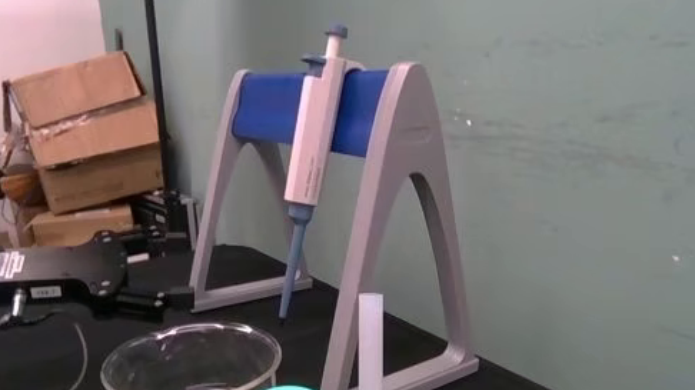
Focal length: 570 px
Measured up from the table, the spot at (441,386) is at 0.0 cm.
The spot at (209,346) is 10.4 cm above the table.
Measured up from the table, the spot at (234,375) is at 8.6 cm.
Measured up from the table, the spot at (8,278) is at 12.4 cm.
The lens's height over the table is 25.9 cm.
